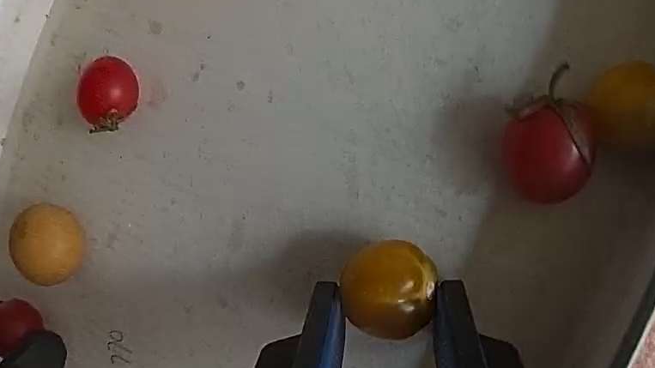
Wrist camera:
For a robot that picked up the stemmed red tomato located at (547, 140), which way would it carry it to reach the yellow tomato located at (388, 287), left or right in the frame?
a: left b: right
a

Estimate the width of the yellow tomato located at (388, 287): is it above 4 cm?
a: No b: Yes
a

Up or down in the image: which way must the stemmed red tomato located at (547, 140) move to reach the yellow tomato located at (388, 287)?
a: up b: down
b

